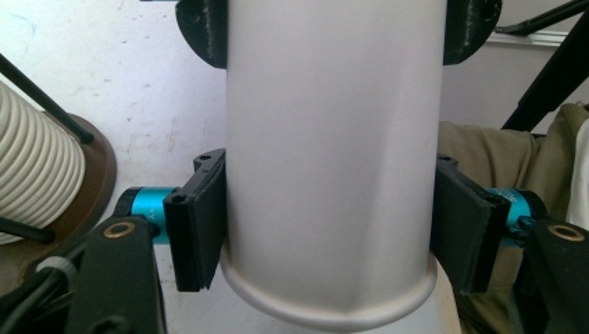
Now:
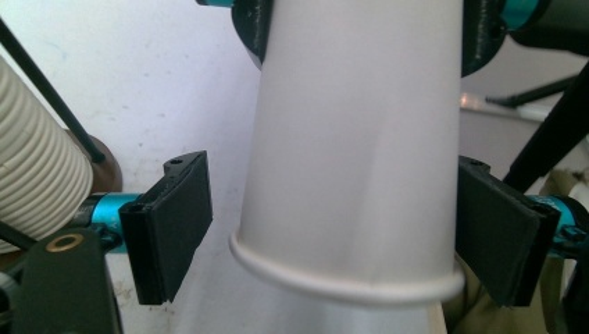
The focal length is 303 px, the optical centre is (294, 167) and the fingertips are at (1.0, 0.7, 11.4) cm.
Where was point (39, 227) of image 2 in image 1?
[38, 216]
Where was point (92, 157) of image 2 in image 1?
[80, 139]
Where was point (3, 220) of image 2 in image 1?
[1, 213]
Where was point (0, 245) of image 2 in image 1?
[2, 237]
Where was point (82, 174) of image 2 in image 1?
[73, 158]
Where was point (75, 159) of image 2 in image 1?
[65, 146]
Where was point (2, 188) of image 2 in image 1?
[0, 183]
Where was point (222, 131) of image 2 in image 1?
[211, 97]
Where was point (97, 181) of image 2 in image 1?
[90, 162]
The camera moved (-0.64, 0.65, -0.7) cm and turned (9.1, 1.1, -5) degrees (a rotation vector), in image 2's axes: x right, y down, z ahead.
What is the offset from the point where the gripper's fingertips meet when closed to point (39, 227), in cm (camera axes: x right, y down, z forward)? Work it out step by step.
Same point in image 1: (38, 216)
Lens distortion: small
With the camera's turn undone = (38, 216) rotated by (-9.1, -1.1, 5) degrees = (13, 244)
Parallax in x = 13 - 39 = -26 px
Pixels from centre = 13 - 294 = -281 px
Depth = (focal length × move right - pixels from centre × move ahead) / parallax = (303 × (-0.64) - (-281) × (-0.7)) / (-26) = (-193.92 - 196.7) / (-26) = -390.62 / (-26) = 15.0 cm
Right of the camera ≈ -12.8 cm
Down from the camera ≈ 3.0 cm
From the fingertips = (right, down, depth) - fingertips = (-12.8, 3.0, 15.0) - (1.0, 0.7, 11.4) = (-13.8, 2.3, 3.6) cm
Is that point where the fingertips would close? no
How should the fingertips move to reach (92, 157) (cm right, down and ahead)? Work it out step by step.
Same point in image 1: (80, 139)
Lens distortion: small
With the camera's turn undone = (80, 139) rotated by (-9.1, -1.1, 5) degrees = (74, 168)
Parallax in x = 74 - 92 = -18 px
Pixels from centre = 74 - 294 = -220 px
Depth = (focal length × move right - pixels from centre × move ahead) / parallax = (303 × (-0.64) - (-220) × (-0.7)) / (-18) = (-193.92 - 154) / (-18) = -347.92 / (-18) = 19.3 cm
Right of the camera = (x - centre x) × depth / focal length = (92 - 294) × 19.3 / 303 = -12.9 cm
Down from the camera = (y - centre y) × depth / focal length = (157 - 167) × 19.3 / 303 = -0.6 cm
From the fingertips = (right, down, depth) - fingertips = (-12.9, -0.6, 19.3) - (1.0, 0.7, 11.4) = (-13.9, -1.3, 7.9) cm
Is that point where the fingertips would close? no
